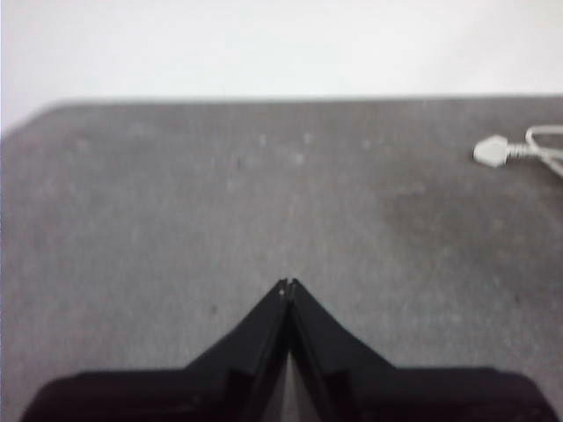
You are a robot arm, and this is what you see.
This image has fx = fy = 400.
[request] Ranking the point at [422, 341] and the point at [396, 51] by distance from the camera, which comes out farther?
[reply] The farther one is the point at [396, 51].
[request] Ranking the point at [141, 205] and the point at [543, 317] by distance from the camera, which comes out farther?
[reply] The farther one is the point at [141, 205].
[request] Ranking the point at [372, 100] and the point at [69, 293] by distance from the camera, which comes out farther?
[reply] The farther one is the point at [372, 100].
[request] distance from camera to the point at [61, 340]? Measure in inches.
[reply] Its depth is about 10.2 inches.
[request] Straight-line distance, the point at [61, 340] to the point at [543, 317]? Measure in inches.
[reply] roughly 12.8 inches
